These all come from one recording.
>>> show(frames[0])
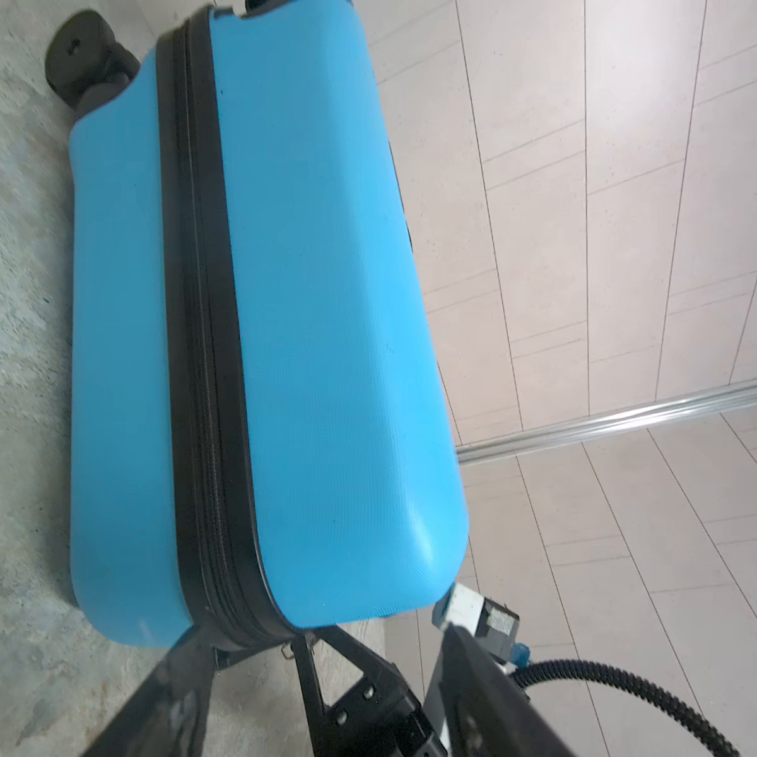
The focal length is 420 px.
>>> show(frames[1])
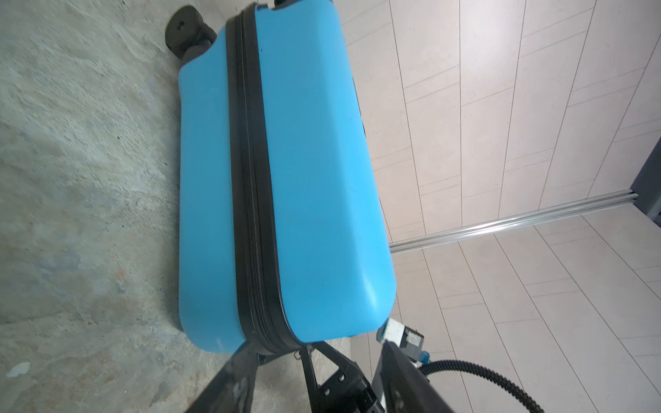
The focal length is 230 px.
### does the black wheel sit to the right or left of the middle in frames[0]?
left

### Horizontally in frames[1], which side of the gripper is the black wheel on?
left

